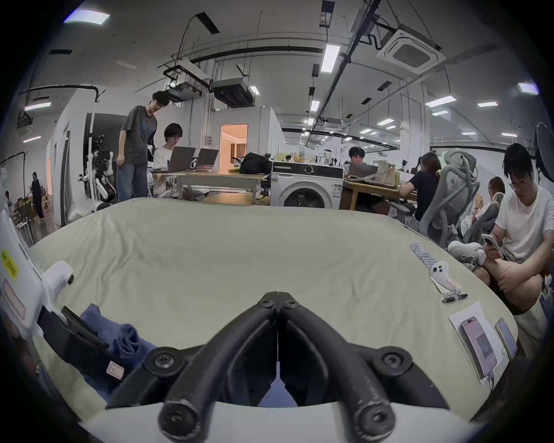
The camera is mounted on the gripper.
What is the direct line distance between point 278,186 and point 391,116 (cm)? 751.8cm
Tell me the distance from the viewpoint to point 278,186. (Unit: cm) 131.0cm
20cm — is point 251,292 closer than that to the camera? no
